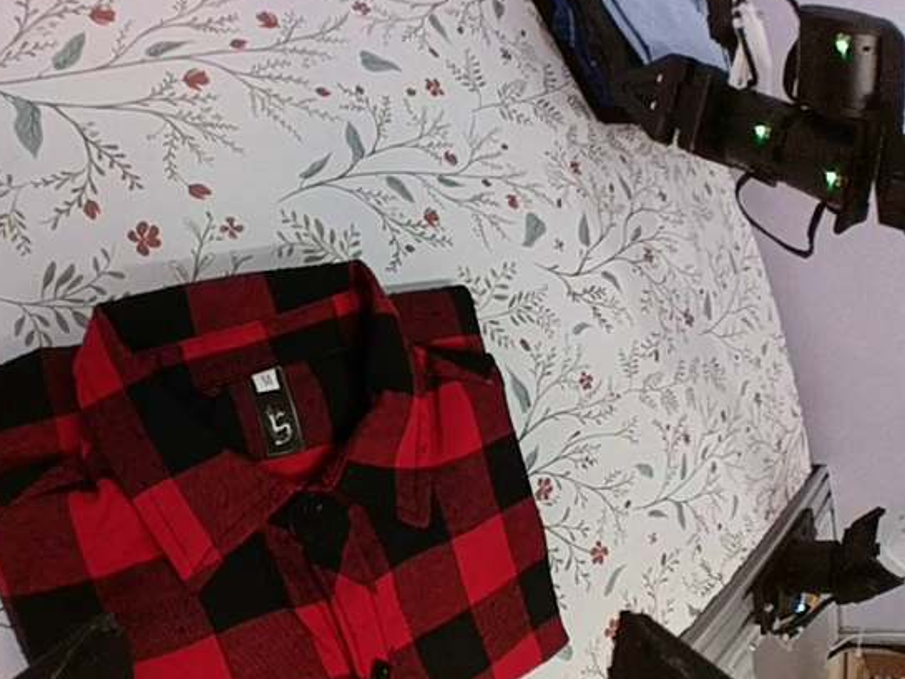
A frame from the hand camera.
Operator: Is the shirt near [266, 468] on the left-hand side of the gripper? Yes or no?
Robot: Yes.
Operator: With the gripper held fixed, is a leftward move what the white printed label near [266, 382] needs to line up with it? Yes or no?
Robot: No.
